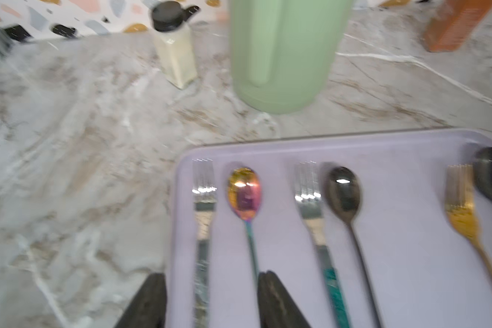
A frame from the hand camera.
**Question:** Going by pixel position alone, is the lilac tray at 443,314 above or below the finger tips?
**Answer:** below

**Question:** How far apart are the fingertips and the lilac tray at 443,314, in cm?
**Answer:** 26 cm

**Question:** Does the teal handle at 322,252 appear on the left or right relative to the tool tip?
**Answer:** right

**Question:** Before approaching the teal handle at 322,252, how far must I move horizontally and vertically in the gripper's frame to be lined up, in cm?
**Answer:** right: 11 cm, down: 12 cm

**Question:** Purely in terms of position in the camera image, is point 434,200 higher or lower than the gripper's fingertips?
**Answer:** higher

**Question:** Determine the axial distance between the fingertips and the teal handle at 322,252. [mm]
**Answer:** 113 mm

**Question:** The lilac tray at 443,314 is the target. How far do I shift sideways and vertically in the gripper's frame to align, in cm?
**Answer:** right: 20 cm, down: 14 cm

